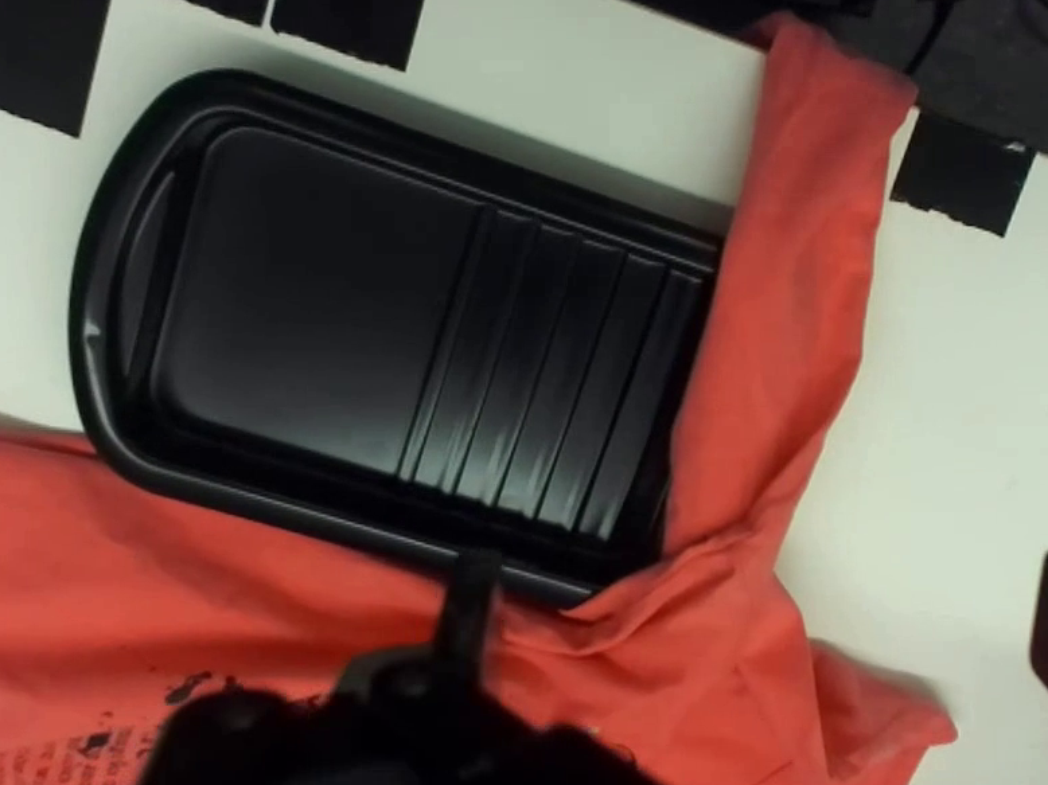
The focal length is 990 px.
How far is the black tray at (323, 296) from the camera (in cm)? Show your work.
Actual size ≈ 15.3 cm
Opposite edges: (328, 539), (441, 140)
Apparent size = √((441 - 328)² + (539 - 140)²) = 415 px
Distance = focal length · actual size / apparent size = 990 · 15.3 / 415 = 36.5 cm
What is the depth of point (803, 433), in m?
0.38
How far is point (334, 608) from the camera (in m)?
0.40
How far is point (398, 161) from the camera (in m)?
0.34
